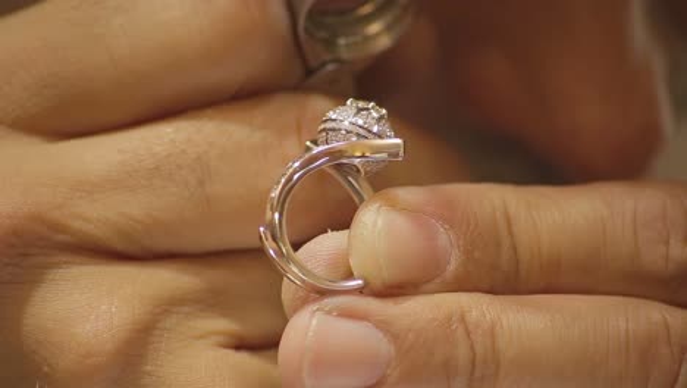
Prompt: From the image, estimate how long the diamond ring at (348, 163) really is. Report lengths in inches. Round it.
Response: 1 inch

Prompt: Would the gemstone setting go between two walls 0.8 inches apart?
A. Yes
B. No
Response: A. Yes

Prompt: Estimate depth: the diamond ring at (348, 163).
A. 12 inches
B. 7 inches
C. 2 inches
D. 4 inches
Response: B. 7 inches

